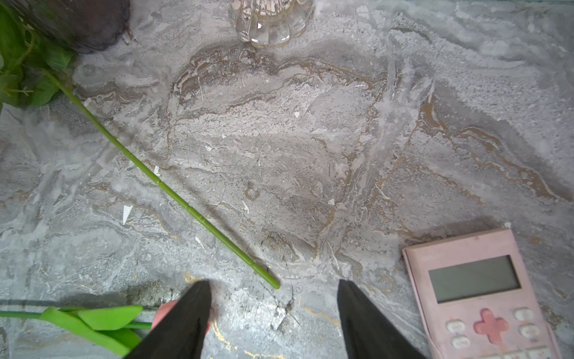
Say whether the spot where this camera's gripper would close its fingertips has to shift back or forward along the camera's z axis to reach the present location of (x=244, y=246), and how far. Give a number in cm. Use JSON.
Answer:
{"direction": "forward", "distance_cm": 9.4}

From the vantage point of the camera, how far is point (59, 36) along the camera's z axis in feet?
0.683

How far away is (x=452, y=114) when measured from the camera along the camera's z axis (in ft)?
0.608

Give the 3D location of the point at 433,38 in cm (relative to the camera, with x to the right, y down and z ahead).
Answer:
(15.6, -12.7, 19.7)

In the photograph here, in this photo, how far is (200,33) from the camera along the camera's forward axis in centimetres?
22.7

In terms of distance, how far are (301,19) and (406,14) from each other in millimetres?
107

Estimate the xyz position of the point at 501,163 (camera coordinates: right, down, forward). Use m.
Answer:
(0.198, -0.011, 0.175)

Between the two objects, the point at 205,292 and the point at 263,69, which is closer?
the point at 205,292

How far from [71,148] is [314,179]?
27.2cm

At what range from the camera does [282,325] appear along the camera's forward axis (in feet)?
0.577

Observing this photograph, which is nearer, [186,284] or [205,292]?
[205,292]

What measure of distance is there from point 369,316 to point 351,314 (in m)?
0.014

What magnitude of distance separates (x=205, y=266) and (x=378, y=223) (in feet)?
0.539

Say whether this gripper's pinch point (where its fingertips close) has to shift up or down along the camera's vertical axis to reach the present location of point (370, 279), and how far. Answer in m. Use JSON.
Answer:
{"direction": "down", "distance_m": 0.032}

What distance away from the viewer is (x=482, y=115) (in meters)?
0.182

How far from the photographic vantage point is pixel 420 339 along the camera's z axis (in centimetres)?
16.3

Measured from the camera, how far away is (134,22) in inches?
9.46

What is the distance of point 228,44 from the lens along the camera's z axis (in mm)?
221

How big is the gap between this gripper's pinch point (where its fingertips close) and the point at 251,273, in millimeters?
98

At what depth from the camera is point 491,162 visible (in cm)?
17.6

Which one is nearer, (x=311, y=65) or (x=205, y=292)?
(x=205, y=292)

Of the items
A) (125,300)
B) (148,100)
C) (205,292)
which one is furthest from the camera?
(148,100)

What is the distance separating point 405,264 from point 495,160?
4.65 inches

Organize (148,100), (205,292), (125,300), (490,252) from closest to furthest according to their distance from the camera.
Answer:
1. (205,292)
2. (490,252)
3. (125,300)
4. (148,100)

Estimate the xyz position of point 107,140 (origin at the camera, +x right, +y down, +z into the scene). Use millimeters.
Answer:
(-185, -38, 222)

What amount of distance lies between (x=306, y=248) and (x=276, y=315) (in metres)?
0.060

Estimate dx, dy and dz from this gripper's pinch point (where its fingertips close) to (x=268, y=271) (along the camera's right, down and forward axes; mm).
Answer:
(-7, 30, 88)
